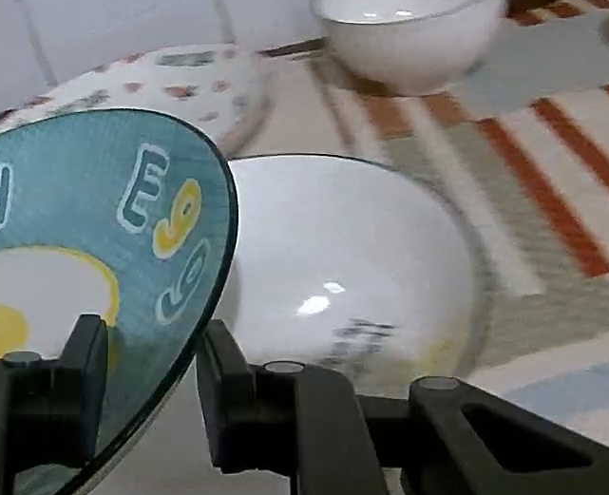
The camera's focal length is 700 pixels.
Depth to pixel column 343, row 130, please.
40.9 centimetres
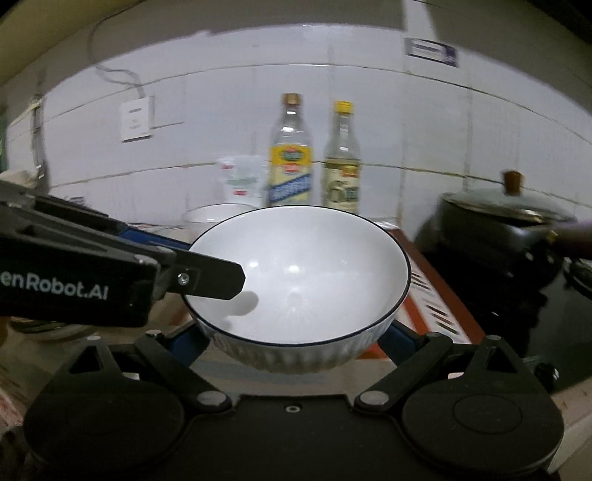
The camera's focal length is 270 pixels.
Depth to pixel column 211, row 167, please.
53.9 centimetres
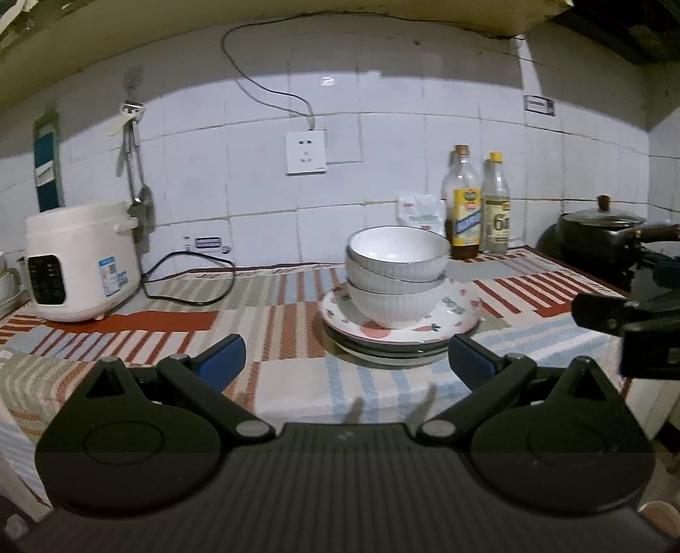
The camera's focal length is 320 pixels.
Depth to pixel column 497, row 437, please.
5.3 centimetres
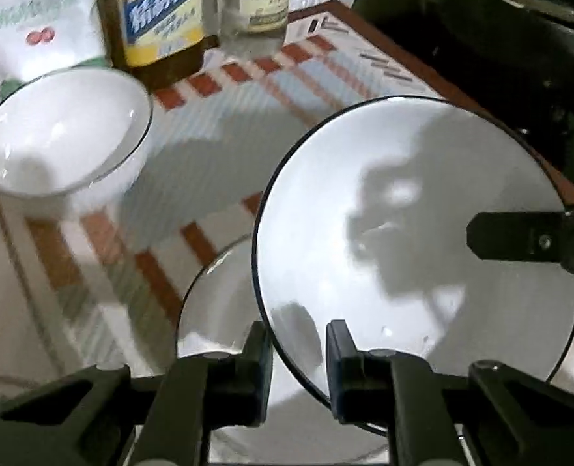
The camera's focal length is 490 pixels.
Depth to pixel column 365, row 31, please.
48.1 centimetres
